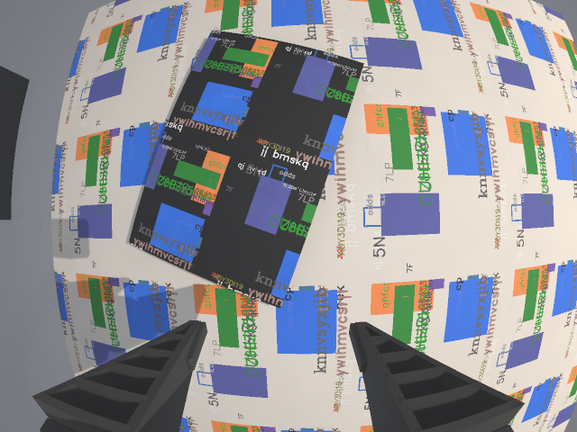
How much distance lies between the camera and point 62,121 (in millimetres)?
252

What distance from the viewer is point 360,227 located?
222 mm

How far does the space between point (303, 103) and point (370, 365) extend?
7.64 inches

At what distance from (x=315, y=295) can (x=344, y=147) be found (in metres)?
0.125

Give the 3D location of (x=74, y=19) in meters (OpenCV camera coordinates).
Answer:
(-1.185, -1.090, 0.950)

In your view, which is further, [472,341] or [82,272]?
[82,272]

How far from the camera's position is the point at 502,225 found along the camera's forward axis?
0.211 meters

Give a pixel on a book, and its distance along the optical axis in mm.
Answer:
[245,162], 217 mm

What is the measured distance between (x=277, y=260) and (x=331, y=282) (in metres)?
0.049

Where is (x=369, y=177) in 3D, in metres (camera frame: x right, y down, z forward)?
(0.066, -0.031, 0.222)

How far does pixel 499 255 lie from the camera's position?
21.0cm

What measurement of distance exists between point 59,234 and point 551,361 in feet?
1.986

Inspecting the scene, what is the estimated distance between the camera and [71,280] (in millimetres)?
246

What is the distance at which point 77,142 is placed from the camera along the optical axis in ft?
0.815

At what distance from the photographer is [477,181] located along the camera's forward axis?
214mm

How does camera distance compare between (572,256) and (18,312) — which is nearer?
(572,256)

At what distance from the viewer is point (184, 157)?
222mm
